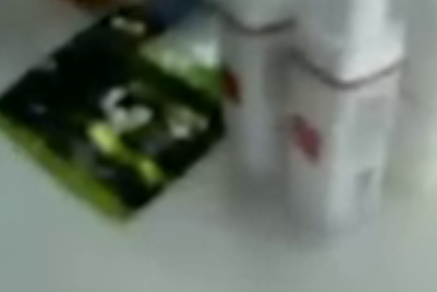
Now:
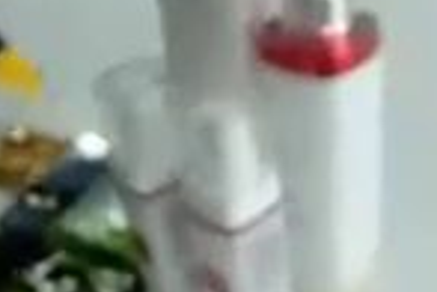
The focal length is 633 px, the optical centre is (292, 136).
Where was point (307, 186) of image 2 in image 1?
[424, 56]
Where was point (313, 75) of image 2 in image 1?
out of view
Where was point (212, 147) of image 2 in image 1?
out of view
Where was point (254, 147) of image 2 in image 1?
out of view
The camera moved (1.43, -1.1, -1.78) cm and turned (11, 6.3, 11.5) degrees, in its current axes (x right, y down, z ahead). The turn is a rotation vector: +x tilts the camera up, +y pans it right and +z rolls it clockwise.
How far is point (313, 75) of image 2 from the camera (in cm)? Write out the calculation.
Same point in image 1: out of view, so can't triangulate
Depth by eye ≈ 21.4 cm
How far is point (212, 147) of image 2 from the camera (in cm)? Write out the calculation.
Same point in image 1: out of view, so can't triangulate
Depth by eye ≈ 20.1 cm
